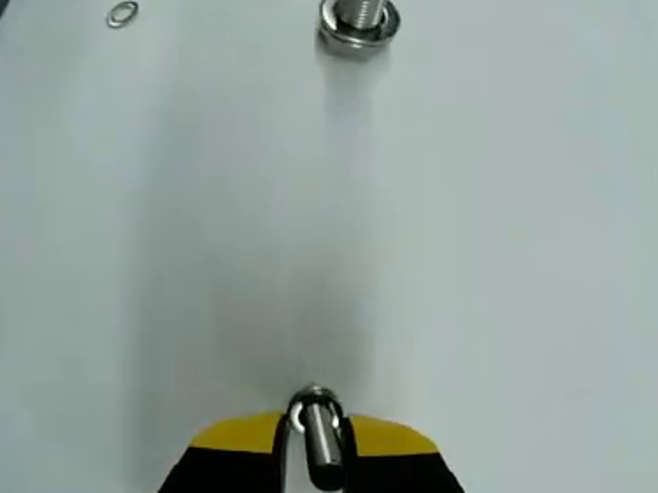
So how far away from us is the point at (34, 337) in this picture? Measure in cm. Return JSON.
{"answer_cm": 12.0}

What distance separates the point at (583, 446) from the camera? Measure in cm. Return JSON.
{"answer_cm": 14.2}

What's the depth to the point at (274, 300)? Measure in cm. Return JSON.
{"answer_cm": 13.5}

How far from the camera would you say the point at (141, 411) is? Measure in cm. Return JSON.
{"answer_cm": 12.3}

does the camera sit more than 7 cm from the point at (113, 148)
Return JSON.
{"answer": true}

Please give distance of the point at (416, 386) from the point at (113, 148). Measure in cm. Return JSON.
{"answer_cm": 16.0}

